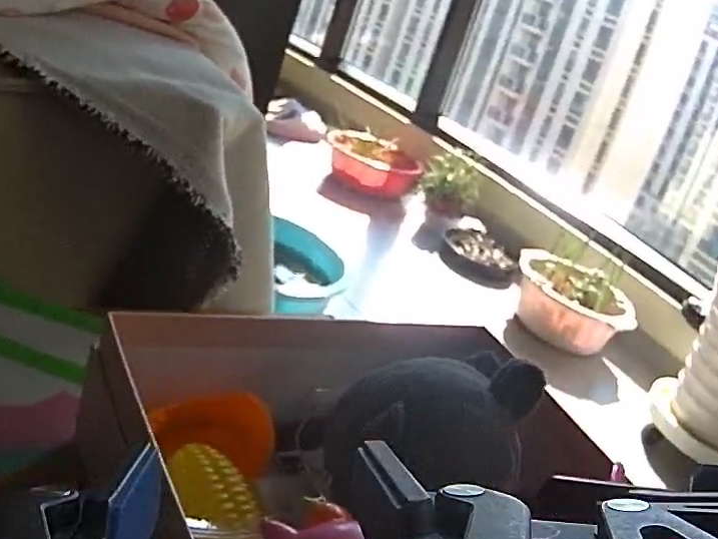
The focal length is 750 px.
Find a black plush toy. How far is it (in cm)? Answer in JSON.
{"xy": [450, 418], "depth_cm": 24.0}
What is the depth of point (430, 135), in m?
2.650
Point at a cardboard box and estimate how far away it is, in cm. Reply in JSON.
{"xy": [177, 368], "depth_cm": 30.7}
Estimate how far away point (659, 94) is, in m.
2.067
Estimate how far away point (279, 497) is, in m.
0.299
